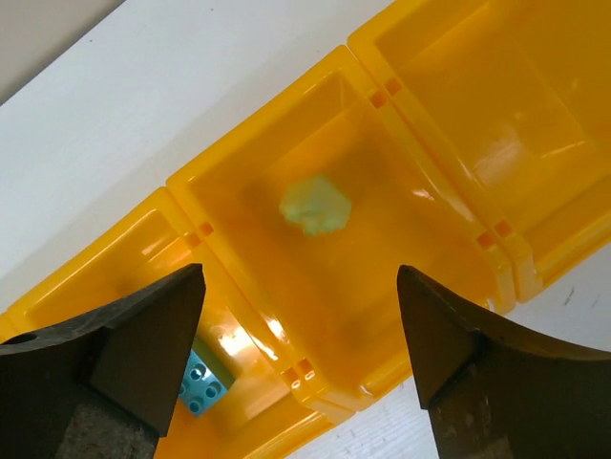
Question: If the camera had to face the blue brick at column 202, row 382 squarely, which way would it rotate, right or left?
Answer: left

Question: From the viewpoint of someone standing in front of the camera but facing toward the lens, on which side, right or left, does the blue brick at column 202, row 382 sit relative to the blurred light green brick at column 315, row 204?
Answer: right

